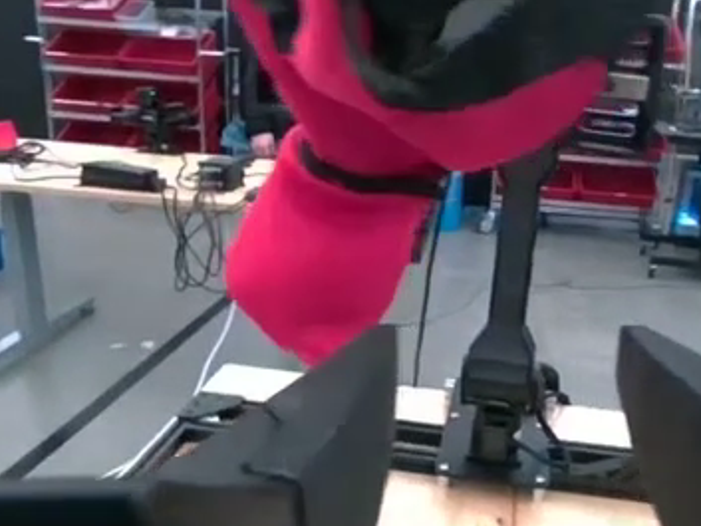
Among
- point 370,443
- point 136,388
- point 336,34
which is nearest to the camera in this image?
point 370,443

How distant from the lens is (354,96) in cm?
16.0

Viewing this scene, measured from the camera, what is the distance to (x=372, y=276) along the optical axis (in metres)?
0.210

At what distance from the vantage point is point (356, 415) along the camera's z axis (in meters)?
0.079

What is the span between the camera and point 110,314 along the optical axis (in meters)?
3.264

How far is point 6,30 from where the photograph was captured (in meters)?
4.941

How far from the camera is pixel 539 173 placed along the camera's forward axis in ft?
2.060

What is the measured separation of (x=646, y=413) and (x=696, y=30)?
4.937 m

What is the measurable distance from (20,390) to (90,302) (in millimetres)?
772

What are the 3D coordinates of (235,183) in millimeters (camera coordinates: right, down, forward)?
(-382, -273, 2284)

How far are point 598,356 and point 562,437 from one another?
224.3 cm

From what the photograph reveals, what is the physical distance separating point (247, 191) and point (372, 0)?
211.3 centimetres

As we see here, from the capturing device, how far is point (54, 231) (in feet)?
14.464

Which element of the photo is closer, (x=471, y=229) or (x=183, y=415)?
(x=183, y=415)

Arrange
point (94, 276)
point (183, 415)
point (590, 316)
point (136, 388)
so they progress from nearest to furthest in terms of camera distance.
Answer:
1. point (183, 415)
2. point (136, 388)
3. point (590, 316)
4. point (94, 276)

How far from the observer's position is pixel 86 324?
314.4 cm

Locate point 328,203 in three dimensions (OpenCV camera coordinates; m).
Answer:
(-0.006, -0.018, 0.195)

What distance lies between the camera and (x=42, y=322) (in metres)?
2.970

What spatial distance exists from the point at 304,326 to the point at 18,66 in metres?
5.504

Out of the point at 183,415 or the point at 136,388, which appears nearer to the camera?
the point at 183,415

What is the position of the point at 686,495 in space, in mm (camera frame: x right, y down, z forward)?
(42, 30, 76)

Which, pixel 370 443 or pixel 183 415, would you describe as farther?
pixel 183 415

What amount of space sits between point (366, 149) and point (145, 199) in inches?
83.93
